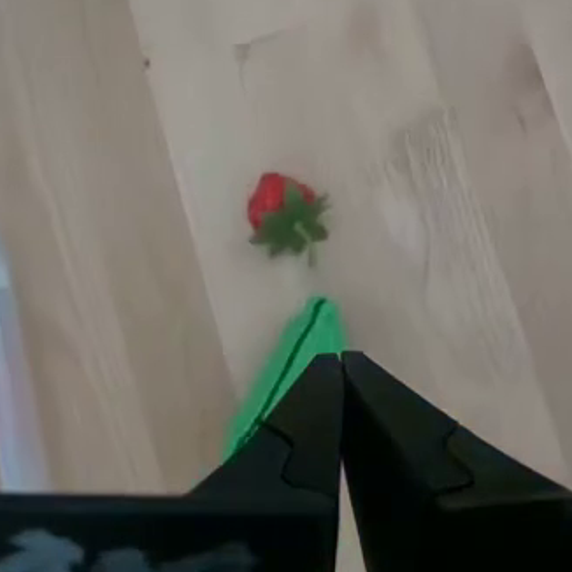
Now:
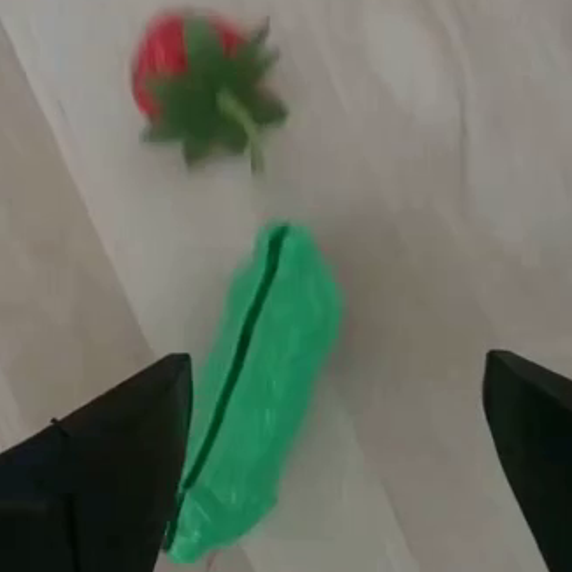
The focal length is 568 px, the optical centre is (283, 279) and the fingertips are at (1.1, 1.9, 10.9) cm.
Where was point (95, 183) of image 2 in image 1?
[210, 259]
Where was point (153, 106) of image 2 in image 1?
[258, 223]
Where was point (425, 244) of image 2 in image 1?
[399, 323]
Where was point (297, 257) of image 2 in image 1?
[327, 316]
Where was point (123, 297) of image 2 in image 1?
[215, 331]
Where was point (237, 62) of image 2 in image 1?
[310, 209]
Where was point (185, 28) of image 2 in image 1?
[285, 185]
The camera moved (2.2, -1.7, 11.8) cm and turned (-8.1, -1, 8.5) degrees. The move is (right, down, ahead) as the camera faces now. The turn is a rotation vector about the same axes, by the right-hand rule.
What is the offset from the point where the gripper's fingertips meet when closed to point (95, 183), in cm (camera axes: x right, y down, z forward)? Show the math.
In image 1: (210, 259)
Lens distortion: small
Corrected for the turn = (210, 259) rotated by (8.1, 1, -8.5) degrees = (211, 189)
Parallax in x = 211 - 95 = 116 px
Pixels from centre = 211 - 283 = -72 px
Depth = (focal length * move right - pixels from centre * move ahead) / parallax = (568 * 2.2 - (-72) * 11.8) / 116 = (1249.6 - (-849.6)) / 116 = 2099.2 / 116 = 18.1 cm
Right of the camera = (x - centre x) * depth / focal length = (95 - 283) * 18.1 / 568 = -6.0 cm
Down from the camera = (y - centre y) * depth / focal length = (183 - 279) * 18.1 / 568 = -3.1 cm
Offset = (right, down, depth) - fingertips = (-6.0, -3.1, 18.1) - (1.1, 1.9, 10.9) = (-7.1, -5.0, 7.2) cm
Between the fingers? no
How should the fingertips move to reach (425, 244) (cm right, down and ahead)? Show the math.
In image 1: (399, 323)
Lens distortion: small
Corrected for the turn = (399, 323) rotated by (8.1, 1, -8.5) degrees = (409, 224)
Parallax in y = 224 - 244 = -20 px
Pixels from centre = 224 - 279 = -55 px
Depth = (focal length * move down - pixels from centre * move ahead) / parallax = (568 * (-1.7) - (-55) * 11.8) / (-20) = (-965.6 - (-649)) / (-20) = -316.6 / (-20) = 15.8 cm
Right of the camera = (x - centre x) * depth / focal length = (425 - 283) * 15.8 / 568 = 3.9 cm
Down from the camera = (y - centre y) * depth / focal length = (244 - 279) * 15.8 / 568 = -1.0 cm
Offset = (right, down, depth) - fingertips = (3.9, -1.0, 15.8) - (1.1, 1.9, 10.9) = (2.8, -2.9, 4.9) cm
Between the fingers? no
